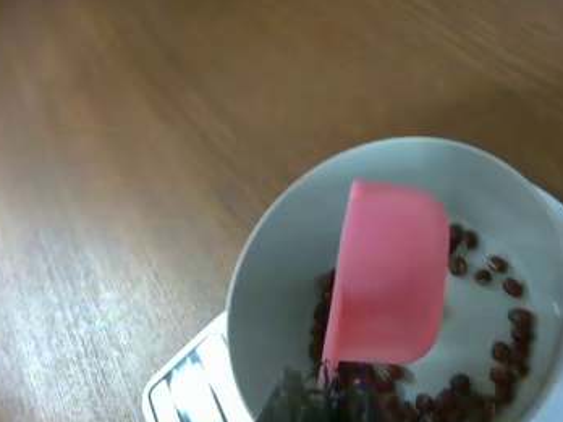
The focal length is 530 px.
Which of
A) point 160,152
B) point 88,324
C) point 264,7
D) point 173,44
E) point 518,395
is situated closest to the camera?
point 518,395

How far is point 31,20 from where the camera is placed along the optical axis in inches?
24.78

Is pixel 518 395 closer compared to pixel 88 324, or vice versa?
pixel 518 395

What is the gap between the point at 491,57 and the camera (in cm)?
30.1

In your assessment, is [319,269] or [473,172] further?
[319,269]

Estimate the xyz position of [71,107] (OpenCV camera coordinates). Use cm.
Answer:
(-18.8, -9.4, 49.5)

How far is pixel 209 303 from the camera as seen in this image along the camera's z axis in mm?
315

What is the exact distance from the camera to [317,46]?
14.89 inches

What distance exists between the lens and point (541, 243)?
16.9cm

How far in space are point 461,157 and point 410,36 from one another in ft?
0.602

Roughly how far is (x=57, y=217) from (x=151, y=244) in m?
0.109

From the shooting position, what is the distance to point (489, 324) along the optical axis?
0.191m

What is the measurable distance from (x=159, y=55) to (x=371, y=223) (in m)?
0.406

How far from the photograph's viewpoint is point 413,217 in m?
0.108

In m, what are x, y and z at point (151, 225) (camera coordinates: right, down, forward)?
(-0.088, 0.010, 0.370)

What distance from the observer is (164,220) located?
0.367 meters

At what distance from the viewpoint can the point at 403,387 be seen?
19.6 centimetres

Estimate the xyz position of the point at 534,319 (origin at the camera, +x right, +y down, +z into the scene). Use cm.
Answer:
(9.1, 3.9, 18.0)

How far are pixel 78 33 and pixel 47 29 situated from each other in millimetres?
63

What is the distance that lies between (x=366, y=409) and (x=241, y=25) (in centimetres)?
40.3

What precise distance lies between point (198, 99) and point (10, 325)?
21.1 centimetres

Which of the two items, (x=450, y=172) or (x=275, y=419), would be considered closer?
(x=275, y=419)

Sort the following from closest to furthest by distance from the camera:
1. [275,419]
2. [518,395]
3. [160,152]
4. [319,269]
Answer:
[275,419] < [518,395] < [319,269] < [160,152]
